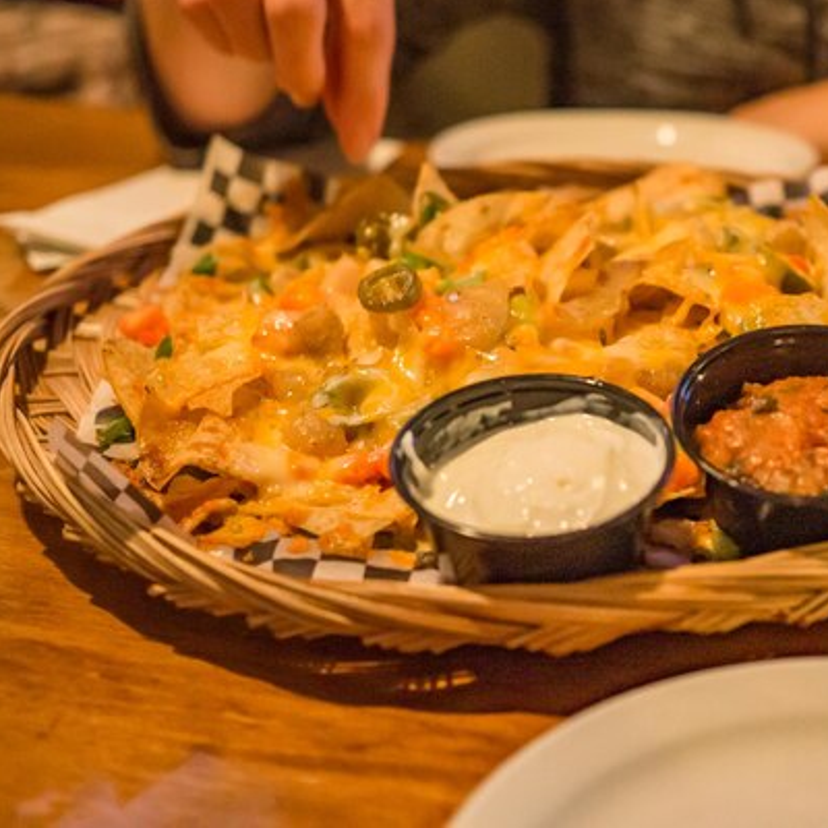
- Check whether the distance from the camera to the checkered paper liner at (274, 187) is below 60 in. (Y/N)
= Y
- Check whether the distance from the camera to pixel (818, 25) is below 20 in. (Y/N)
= N
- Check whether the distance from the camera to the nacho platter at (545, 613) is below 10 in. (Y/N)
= N
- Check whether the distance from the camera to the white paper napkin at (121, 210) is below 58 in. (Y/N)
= Y
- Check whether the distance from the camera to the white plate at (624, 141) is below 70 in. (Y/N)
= Y
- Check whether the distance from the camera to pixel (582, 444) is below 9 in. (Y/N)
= N
